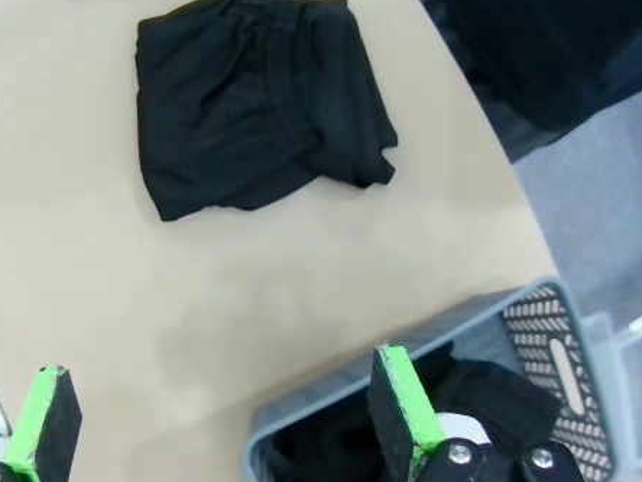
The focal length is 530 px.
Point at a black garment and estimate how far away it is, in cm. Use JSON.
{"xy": [258, 93], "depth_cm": 48.5}
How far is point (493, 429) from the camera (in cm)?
33.0
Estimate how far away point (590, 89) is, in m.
0.53
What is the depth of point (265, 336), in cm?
49.7
